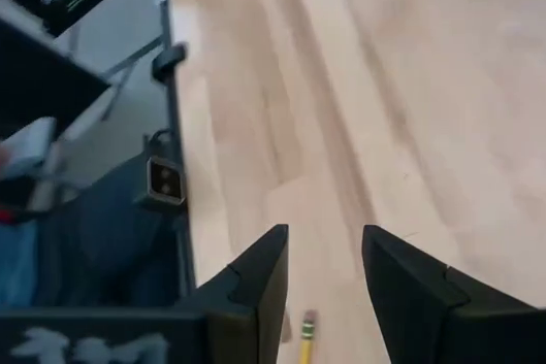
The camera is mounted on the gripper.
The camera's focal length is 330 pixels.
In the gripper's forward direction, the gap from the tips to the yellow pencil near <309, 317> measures 11.5 cm.
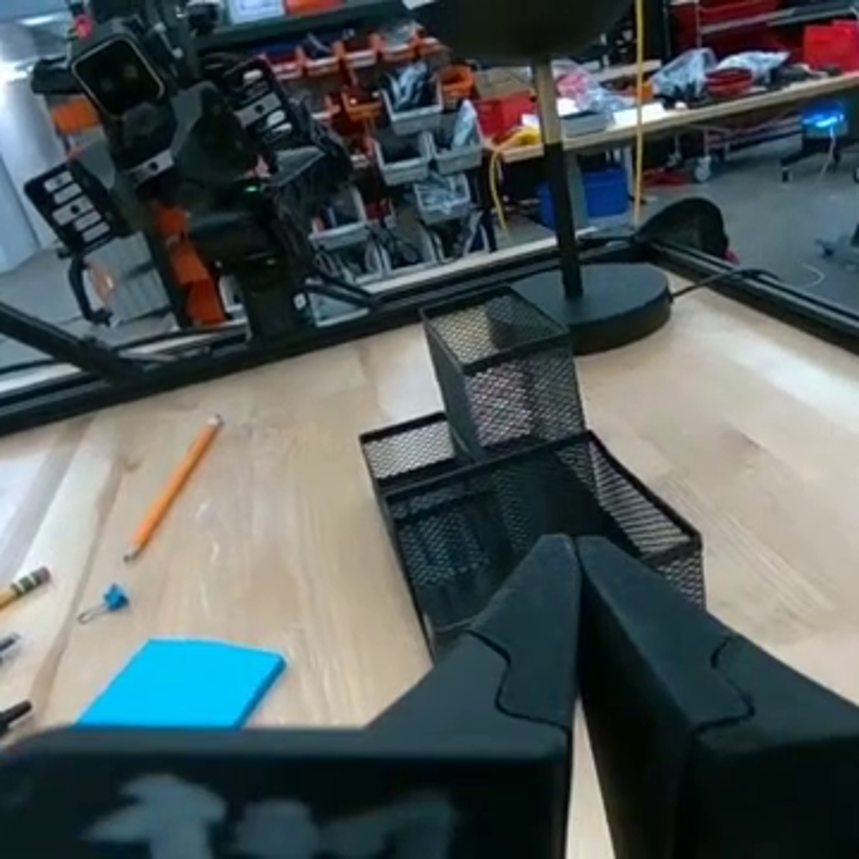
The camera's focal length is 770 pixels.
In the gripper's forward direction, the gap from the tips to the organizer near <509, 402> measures 24.1 cm.
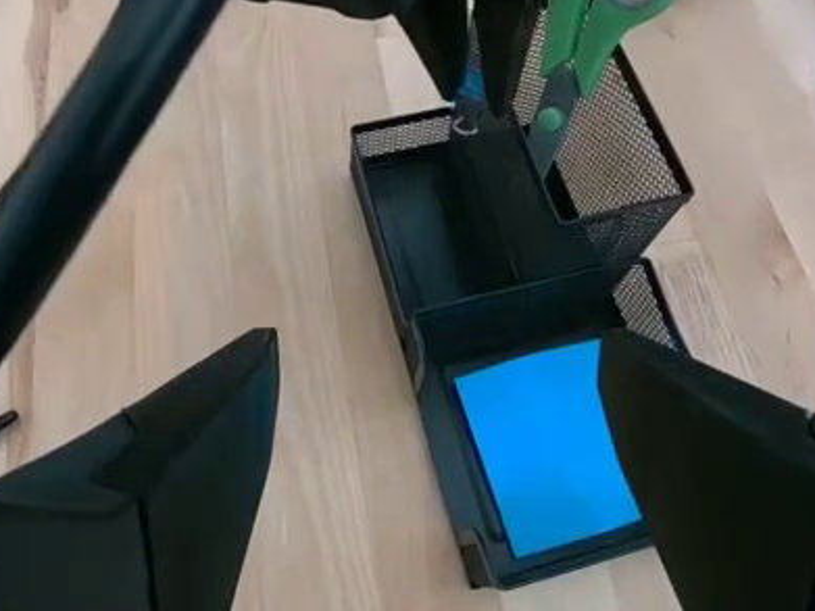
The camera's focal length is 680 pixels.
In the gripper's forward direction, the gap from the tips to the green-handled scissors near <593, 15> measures 17.7 cm.
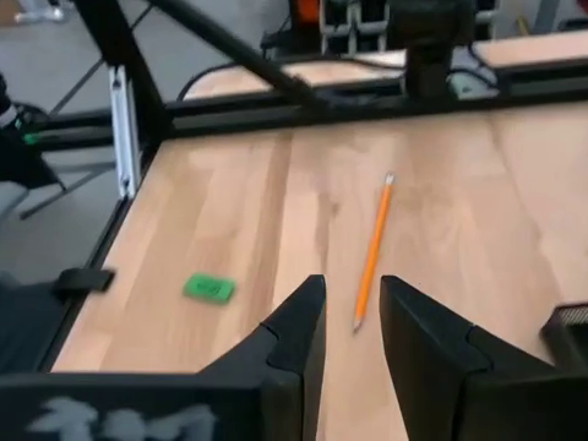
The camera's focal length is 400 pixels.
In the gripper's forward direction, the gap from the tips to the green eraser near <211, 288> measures 21.5 cm.
